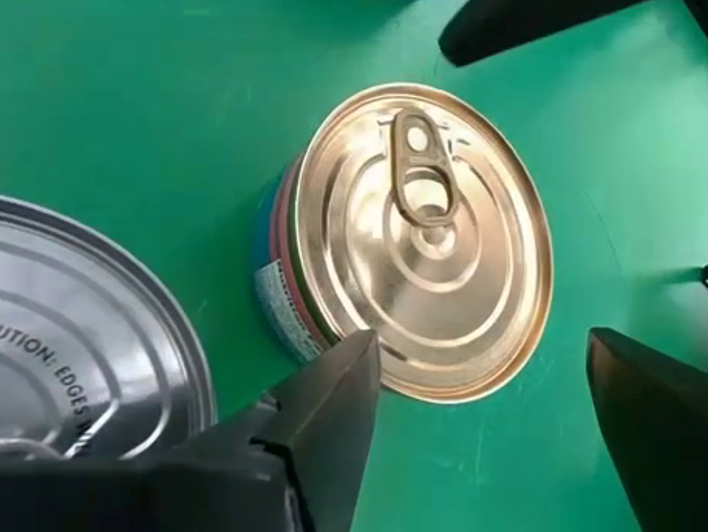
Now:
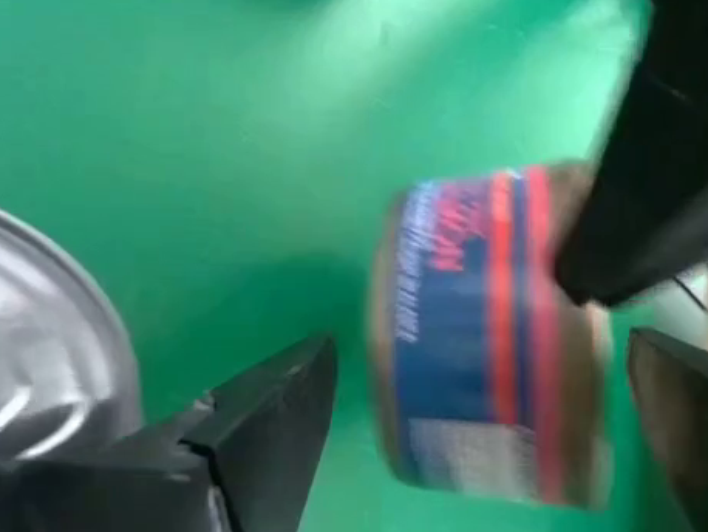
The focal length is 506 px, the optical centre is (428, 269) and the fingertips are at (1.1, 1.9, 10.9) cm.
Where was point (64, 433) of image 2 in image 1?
[153, 437]
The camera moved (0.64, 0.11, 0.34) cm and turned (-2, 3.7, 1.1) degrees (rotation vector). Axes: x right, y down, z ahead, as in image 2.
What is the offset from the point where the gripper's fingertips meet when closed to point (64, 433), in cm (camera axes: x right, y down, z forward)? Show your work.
In image 1: (153, 437)
Lens distortion: small
Without the rotation = (153, 437) rotated by (2, -3.7, -1.1) degrees = (116, 429)
Disparity in x = 116 - 64 = 52 px
Pixels from centre = 116 - 428 = -312 px
Depth = (focal length × move right - pixels from centre × move ahead) / disparity = (506 × 0.64 - (-312) × 0.34) / 52 = (323.84 - (-106.08)) / 52 = 429.92 / 52 = 8.3 cm
Right of the camera = (x - centre x) × depth / focal length = (64 - 428) × 8.3 / 506 = -6.0 cm
Down from the camera = (y - centre y) × depth / focal length = (433 - 269) × 8.3 / 506 = 2.7 cm
From the fingertips = (right, down, depth) - fingertips = (-6.0, 2.7, 8.3) - (1.1, 1.9, 10.9) = (-7.1, 0.8, -2.6) cm
Would closing now pinch that exact spot? no
